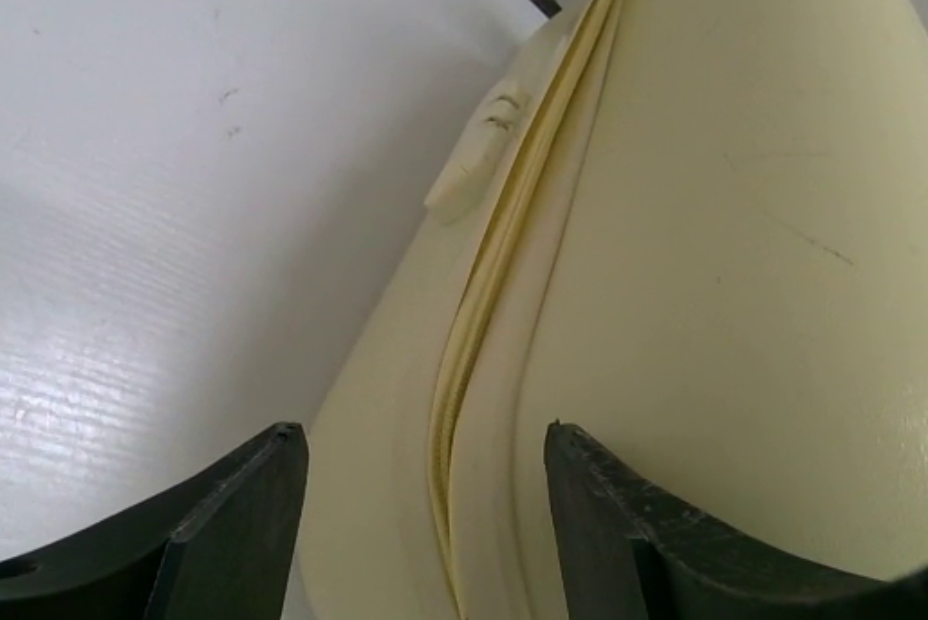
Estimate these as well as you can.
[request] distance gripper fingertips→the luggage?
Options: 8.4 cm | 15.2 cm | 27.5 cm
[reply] 8.4 cm
